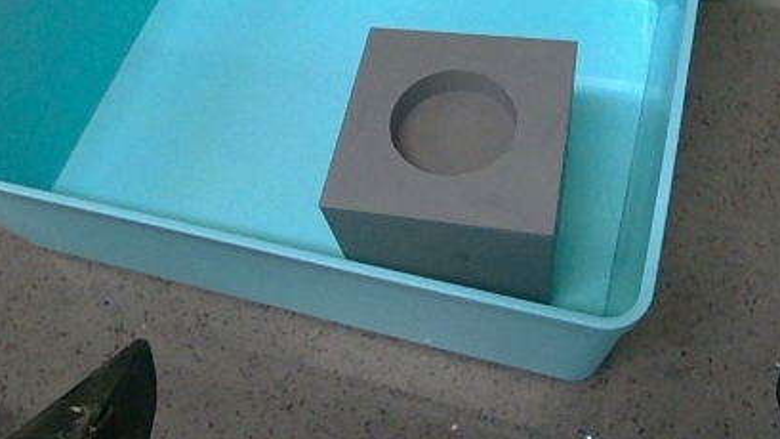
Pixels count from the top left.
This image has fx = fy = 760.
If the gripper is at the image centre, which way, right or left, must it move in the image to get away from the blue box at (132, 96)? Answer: Right.
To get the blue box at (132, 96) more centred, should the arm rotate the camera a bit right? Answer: No.
